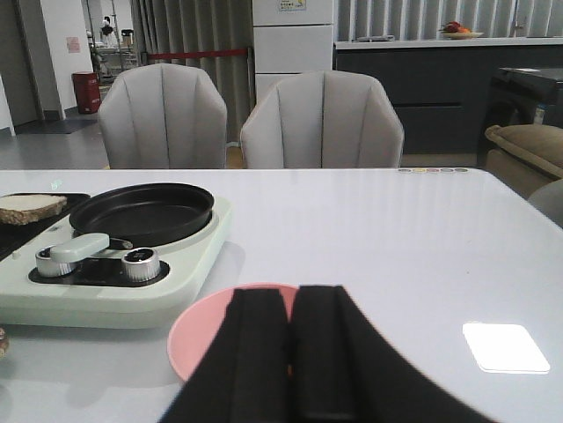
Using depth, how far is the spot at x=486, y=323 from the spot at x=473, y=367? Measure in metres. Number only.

0.069

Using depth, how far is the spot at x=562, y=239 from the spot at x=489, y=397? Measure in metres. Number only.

0.341

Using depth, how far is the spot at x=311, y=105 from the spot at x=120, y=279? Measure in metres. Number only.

1.049

